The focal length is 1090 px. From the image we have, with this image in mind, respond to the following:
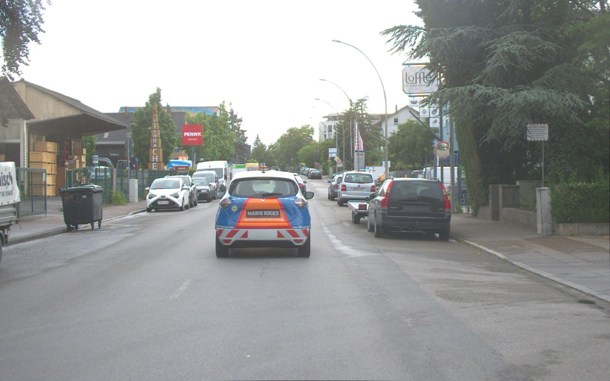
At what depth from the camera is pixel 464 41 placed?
28.2 metres

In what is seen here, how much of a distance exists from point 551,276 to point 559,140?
10538mm

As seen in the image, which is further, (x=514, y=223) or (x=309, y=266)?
(x=514, y=223)

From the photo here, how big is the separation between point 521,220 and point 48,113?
150ft

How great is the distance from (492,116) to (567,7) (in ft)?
12.3

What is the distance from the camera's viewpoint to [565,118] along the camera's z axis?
27.0 metres

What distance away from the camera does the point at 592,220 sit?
24532mm

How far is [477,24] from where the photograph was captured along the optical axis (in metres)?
32.0

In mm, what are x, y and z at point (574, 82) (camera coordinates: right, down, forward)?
(6655, -2539, 26638)

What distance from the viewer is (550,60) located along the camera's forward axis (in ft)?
85.0

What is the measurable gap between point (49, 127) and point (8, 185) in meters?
55.7

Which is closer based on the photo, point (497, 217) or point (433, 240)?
point (433, 240)

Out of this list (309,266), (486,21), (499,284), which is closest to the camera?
(499,284)

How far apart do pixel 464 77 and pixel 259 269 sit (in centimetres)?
1349

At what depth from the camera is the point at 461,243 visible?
2516 cm

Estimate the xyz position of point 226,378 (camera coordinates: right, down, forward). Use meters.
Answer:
(-0.58, 1.44, 8.23)

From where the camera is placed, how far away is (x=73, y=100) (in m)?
69.3

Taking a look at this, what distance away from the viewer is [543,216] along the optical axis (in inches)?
1057

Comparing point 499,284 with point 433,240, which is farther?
point 433,240

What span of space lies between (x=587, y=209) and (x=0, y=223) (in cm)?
1299

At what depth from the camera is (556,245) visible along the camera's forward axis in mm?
22644

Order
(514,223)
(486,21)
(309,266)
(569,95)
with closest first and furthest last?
(309,266) → (569,95) → (514,223) → (486,21)

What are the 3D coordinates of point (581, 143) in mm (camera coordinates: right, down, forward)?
(6876, -1045, 26857)
